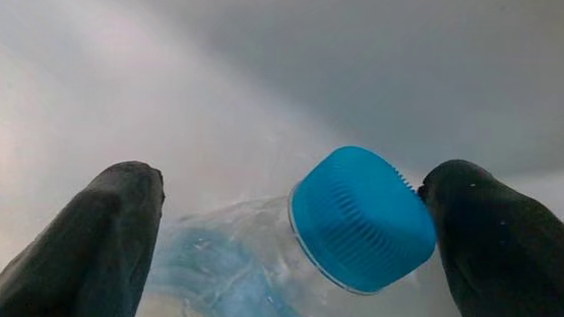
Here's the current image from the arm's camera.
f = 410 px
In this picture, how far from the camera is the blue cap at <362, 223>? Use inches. 3.0 inches
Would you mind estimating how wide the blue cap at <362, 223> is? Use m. 0.026 metres
